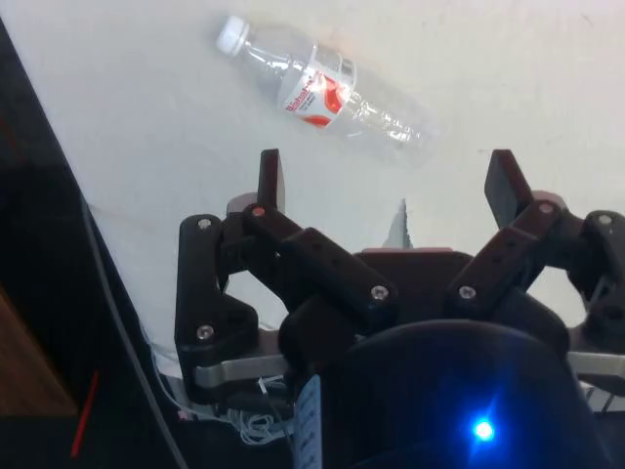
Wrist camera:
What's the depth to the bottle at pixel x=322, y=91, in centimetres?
52.6 cm
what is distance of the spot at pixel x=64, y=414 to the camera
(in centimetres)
114.6 cm
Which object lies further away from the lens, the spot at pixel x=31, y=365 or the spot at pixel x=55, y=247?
The spot at pixel x=55, y=247
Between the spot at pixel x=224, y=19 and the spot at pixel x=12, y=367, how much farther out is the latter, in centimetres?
48.8 cm
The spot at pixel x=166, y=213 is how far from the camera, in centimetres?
71.5 cm
